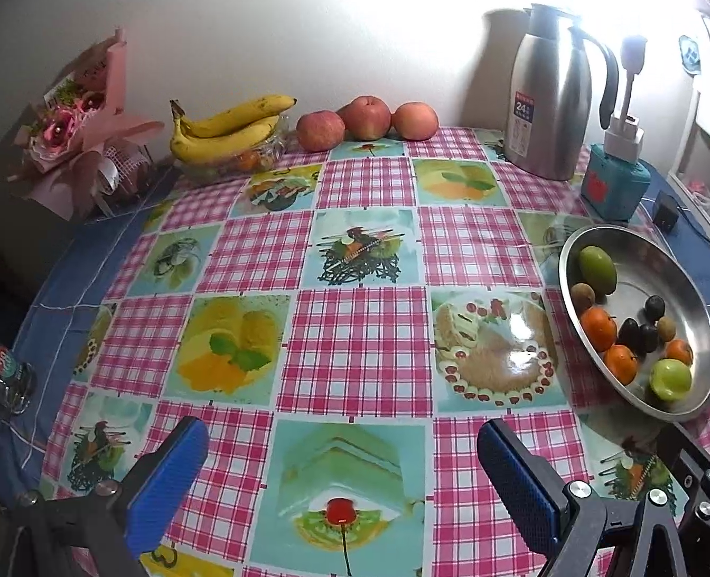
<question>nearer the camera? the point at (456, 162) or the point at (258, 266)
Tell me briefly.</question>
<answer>the point at (258, 266)</answer>
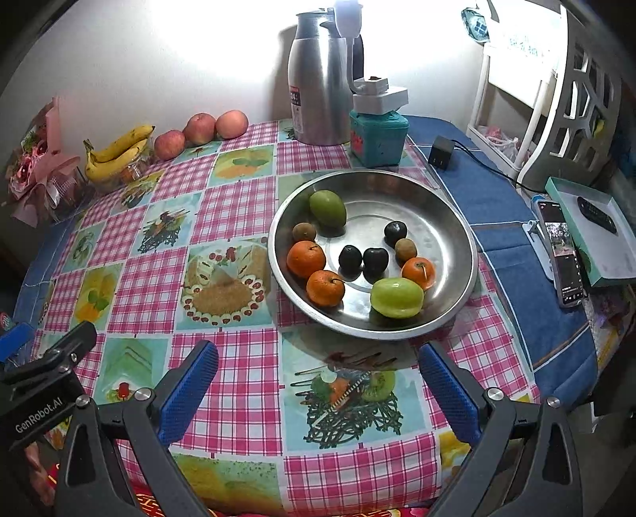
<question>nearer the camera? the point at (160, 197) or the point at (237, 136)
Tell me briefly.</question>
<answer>the point at (160, 197)</answer>
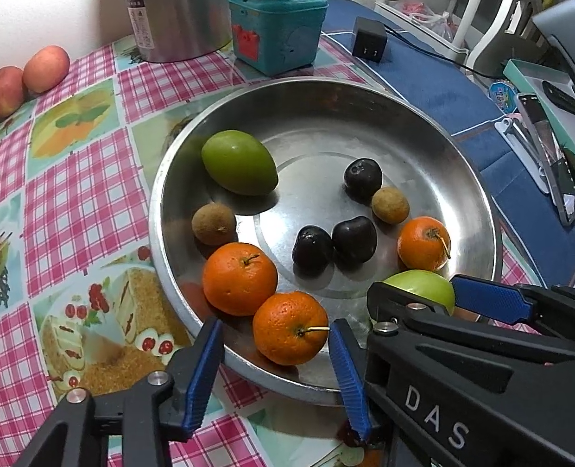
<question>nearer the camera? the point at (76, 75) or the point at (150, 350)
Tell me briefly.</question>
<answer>the point at (150, 350)</answer>
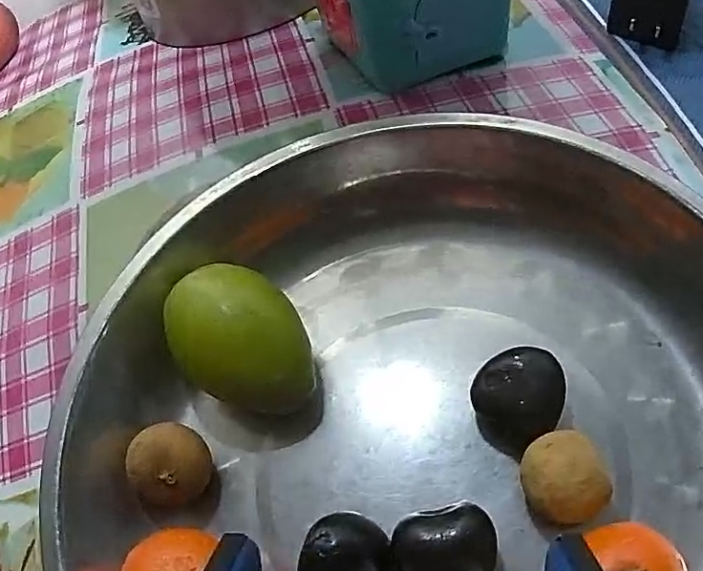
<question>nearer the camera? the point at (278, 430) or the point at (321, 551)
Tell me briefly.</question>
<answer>the point at (321, 551)</answer>
